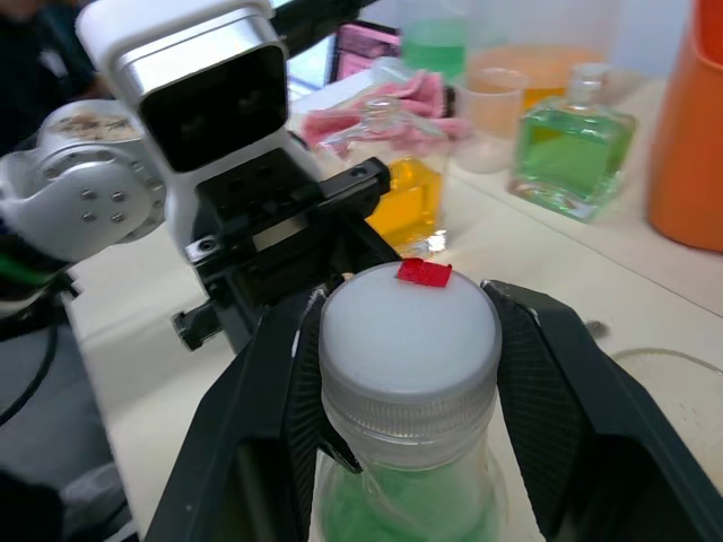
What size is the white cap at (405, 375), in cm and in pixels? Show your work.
Real size ≈ 3.5 cm
Endpoints: (394, 462), (417, 285)
Size in pixels = √((417 − 394)² + (462 − 285)²) = 178 px
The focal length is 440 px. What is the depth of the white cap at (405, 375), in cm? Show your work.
Distance from the camera = focal length × real size / size in pixels = 440 × 3.5 / 178 = 8.7 cm
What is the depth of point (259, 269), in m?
0.151
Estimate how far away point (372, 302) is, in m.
0.090
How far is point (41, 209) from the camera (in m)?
0.187
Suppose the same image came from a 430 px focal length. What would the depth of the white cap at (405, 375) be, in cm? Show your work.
Distance from the camera = focal length × real size / size in pixels = 430 × 3.5 / 178 = 8.5 cm
